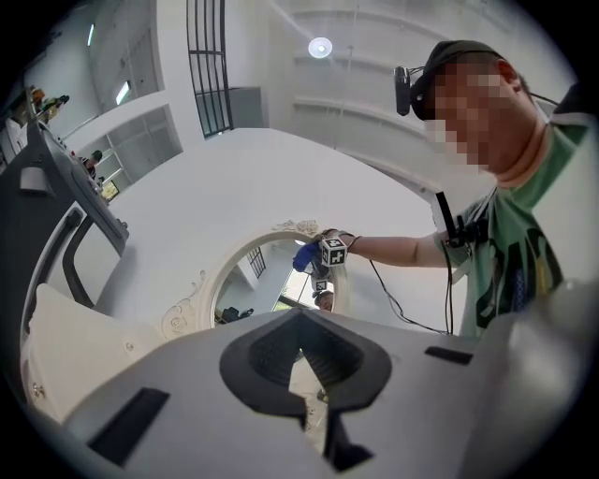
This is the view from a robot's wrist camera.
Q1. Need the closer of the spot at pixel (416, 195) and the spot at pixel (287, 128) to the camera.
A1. the spot at pixel (416, 195)

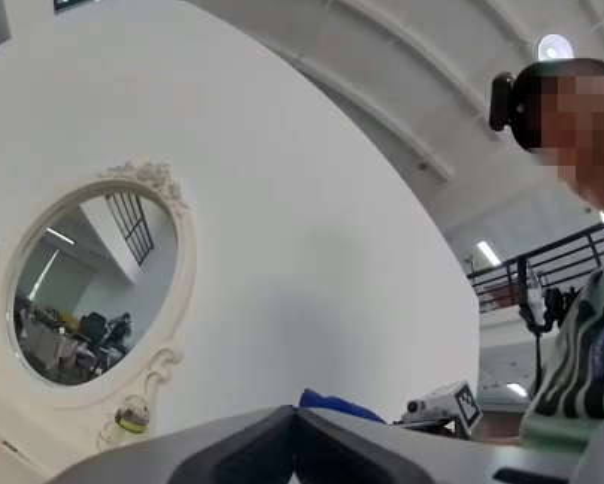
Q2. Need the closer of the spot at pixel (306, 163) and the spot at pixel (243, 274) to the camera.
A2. the spot at pixel (243, 274)

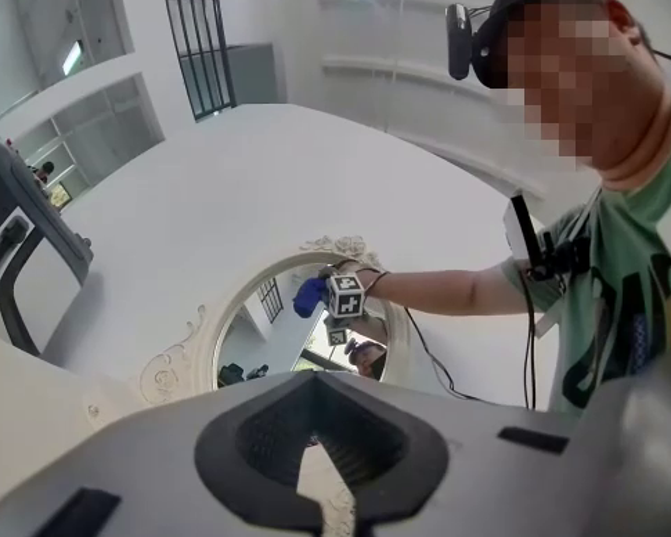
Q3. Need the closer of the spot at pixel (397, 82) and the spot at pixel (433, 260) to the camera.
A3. the spot at pixel (433, 260)

